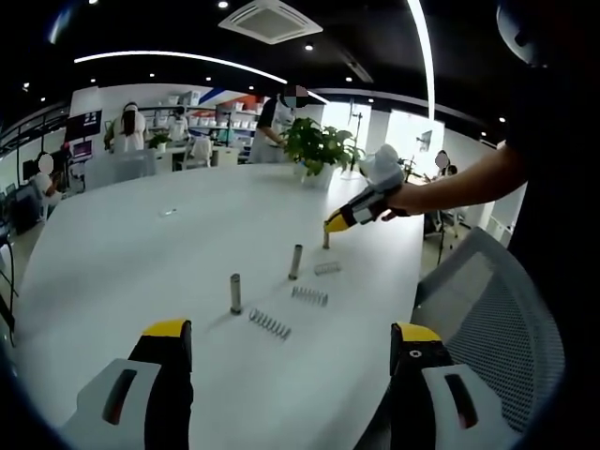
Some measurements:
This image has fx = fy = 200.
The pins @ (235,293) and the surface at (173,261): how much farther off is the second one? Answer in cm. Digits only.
7.8
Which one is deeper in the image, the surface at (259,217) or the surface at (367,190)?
surface at (259,217)
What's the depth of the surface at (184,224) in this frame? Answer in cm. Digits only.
41.1
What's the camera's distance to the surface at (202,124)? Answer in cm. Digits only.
401.6
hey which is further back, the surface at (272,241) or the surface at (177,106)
surface at (177,106)
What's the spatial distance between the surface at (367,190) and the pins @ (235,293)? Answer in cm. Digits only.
31.2
